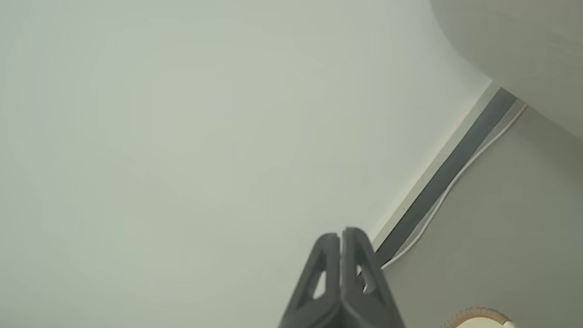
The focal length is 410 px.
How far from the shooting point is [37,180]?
756 mm

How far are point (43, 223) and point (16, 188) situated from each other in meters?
0.079

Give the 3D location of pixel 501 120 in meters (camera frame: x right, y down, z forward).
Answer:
(0.400, -0.085, 0.766)

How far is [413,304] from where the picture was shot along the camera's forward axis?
0.779 m

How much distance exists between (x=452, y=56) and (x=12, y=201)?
2.666ft

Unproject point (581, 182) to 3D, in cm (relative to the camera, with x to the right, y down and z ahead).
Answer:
(42.0, 2.5, 55.7)

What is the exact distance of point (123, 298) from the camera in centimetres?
89.9

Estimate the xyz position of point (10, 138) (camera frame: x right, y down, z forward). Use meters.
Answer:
(-0.452, -0.038, 0.717)

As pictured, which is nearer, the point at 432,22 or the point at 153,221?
the point at 432,22

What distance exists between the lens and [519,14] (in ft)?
0.963

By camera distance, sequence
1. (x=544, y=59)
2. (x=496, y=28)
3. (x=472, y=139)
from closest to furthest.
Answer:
(x=544, y=59) → (x=496, y=28) → (x=472, y=139)

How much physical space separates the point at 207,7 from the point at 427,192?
529mm

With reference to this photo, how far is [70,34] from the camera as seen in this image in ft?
2.136

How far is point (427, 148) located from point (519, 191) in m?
0.198

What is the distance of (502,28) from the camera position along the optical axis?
0.320m

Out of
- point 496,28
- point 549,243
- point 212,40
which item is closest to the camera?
point 496,28

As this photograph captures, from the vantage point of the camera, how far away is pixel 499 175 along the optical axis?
0.714 metres

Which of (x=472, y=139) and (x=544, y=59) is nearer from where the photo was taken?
(x=544, y=59)

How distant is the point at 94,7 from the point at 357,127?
44.5 centimetres

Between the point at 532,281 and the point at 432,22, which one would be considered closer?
the point at 532,281

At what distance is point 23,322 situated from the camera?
90.3cm

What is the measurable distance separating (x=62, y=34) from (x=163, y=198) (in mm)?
305

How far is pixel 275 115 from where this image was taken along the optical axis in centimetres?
73.9
